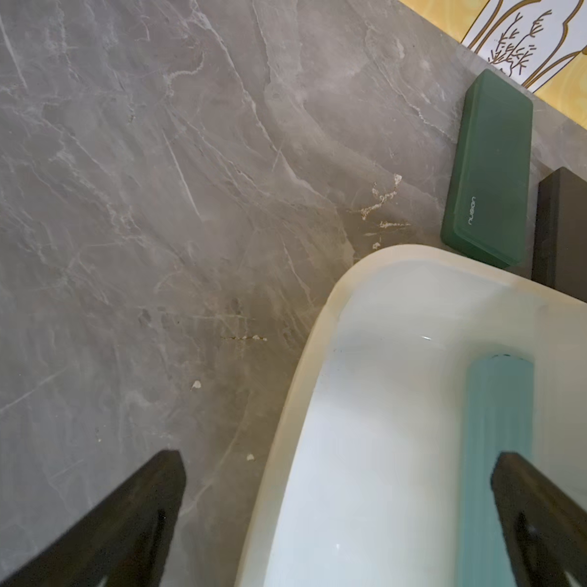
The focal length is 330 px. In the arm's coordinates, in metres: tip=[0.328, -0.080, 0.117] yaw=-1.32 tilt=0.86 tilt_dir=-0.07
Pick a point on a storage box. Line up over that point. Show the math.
Storage box: at (409, 254)
Spot straight below the gripper: (304, 455)
Gap right in the image ~ 0.053 m
Gap up in the image ~ 0.085 m
Image right, in the arm's axes = (cos(yaw), sin(yaw)) = (cos(-1.32), sin(-1.32)) = (0.248, -0.969)
Image up, in the arm's axes = (-sin(yaw), cos(yaw)) = (0.969, 0.248)
Move = gap right * image right + gap up * image up = 0.053 * (0.248, -0.969) + 0.085 * (0.969, 0.248) = (0.096, -0.030) m
Goal = tip + move = (0.328, -0.080) + (0.096, -0.030) = (0.424, -0.110) m
Distance to move = sqrt(0.096**2 + (-0.030)**2) = 0.101 m
Lined up before the move (within 0.02 m)? 0.101 >= 0.02, so no
